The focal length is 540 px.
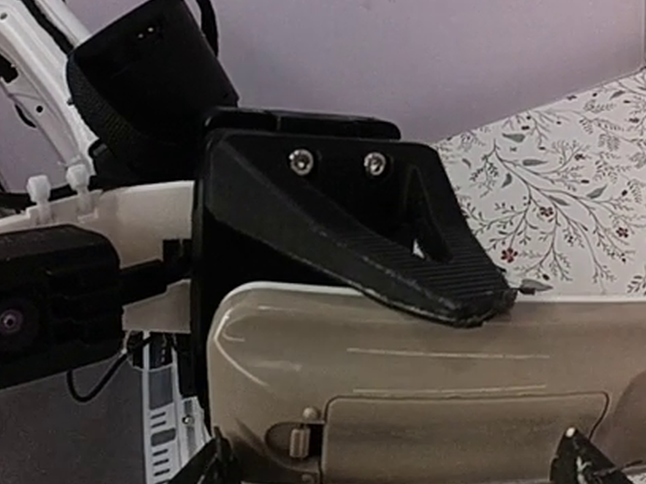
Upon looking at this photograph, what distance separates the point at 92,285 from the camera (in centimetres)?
13.2

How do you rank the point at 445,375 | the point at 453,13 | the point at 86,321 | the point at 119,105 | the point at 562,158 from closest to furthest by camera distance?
1. the point at 445,375
2. the point at 86,321
3. the point at 119,105
4. the point at 562,158
5. the point at 453,13

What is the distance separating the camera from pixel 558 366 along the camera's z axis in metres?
0.09

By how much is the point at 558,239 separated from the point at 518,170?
12.7 centimetres

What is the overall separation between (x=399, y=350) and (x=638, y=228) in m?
0.52

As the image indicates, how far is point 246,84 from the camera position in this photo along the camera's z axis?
664mm

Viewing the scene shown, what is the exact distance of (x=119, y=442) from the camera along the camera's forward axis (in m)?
0.51

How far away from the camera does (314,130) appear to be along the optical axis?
156 mm

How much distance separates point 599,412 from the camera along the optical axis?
94mm

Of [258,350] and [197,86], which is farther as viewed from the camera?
[197,86]

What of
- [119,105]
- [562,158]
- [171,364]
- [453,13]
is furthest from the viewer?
[453,13]

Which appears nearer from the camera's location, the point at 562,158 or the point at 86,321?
the point at 86,321

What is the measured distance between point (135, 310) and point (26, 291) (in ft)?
0.13

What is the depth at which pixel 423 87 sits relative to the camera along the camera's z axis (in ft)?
2.36

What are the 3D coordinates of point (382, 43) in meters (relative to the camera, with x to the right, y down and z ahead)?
(0.074, -0.257, 0.665)

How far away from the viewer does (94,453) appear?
50.7 centimetres

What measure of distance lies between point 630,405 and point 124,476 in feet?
1.65

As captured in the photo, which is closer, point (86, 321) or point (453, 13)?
point (86, 321)

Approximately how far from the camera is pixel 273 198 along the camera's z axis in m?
0.12

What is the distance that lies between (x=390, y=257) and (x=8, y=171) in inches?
28.21

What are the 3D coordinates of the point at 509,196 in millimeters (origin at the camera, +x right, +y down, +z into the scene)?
(214, -50, 597)

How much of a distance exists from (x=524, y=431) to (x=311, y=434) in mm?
40

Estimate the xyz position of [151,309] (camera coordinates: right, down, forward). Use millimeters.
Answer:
(-52, 21, 157)
